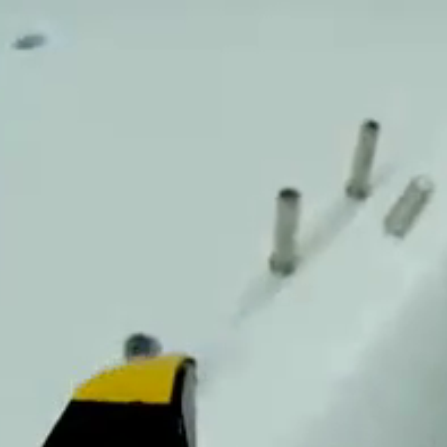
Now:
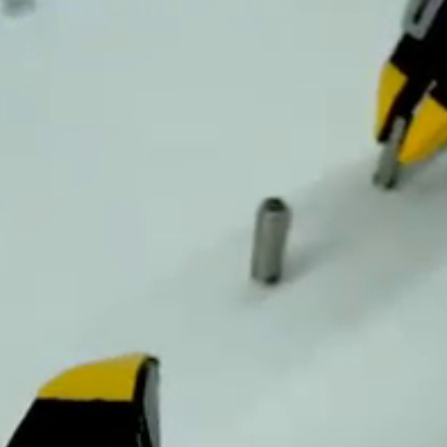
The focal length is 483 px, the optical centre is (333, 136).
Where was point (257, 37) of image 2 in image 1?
[135, 104]
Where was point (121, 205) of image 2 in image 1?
[3, 333]
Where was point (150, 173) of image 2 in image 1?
[29, 292]
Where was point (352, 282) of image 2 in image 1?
[259, 394]
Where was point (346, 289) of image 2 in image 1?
[252, 403]
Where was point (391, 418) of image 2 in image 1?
out of view
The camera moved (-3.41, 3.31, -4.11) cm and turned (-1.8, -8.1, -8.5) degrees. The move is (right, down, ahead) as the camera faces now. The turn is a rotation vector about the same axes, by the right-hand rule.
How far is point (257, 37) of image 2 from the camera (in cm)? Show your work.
Match in image 1: (135, 104)
Lens distortion: too large to triangulate
Depth by eye ≈ 44.0 cm
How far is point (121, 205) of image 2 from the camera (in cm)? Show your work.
Match in image 1: (3, 333)
Lens distortion: too large to triangulate
Depth by eye ≈ 26.6 cm
